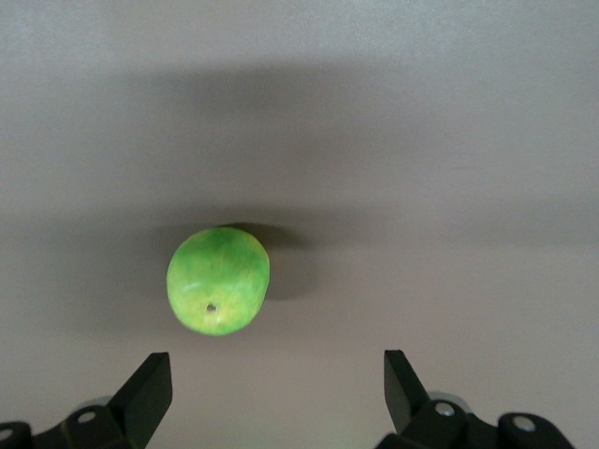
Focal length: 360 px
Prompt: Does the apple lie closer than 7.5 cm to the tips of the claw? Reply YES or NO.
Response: NO

